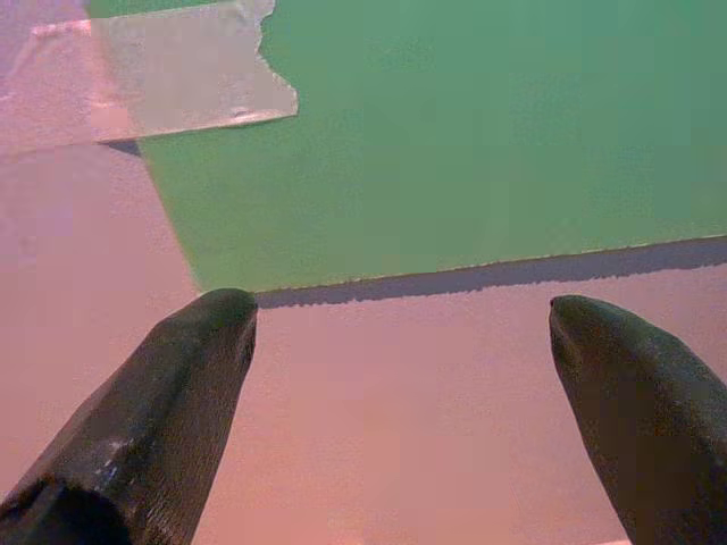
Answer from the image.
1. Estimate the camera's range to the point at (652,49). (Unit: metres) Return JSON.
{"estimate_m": 0.209}
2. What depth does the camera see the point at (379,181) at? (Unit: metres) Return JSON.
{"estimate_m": 0.242}
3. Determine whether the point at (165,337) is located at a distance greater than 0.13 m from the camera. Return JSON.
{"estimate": false}
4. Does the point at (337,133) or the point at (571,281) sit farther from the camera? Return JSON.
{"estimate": "point at (571,281)"}
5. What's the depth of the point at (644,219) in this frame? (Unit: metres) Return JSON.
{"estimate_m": 0.267}
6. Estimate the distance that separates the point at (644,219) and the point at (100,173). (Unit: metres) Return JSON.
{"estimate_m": 0.296}
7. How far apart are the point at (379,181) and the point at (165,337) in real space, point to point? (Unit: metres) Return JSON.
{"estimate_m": 0.184}
